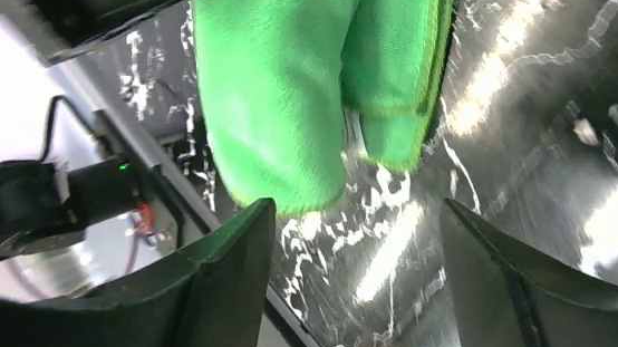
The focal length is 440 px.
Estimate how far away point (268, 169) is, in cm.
19.0
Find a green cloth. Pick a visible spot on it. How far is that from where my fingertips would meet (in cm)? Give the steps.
Where the fingertips would meet: pixel (356, 209), depth ~ 14.9 cm
Green cloth: pixel (336, 25), depth ~ 18.1 cm
Ahead = object depth - fingertip depth = 18.1 - 14.9 = 3.2 cm
Right of the fingertips ~ -0.9 cm
Down from the fingertips ~ -7.2 cm
Straight-line distance = sqrt(ahead**2 + right**2 + down**2) = sqrt(3.2**2 + (-0.9)**2 + (-7.2)**2) = 7.9 cm
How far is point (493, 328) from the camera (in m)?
0.089
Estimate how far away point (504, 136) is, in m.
0.184
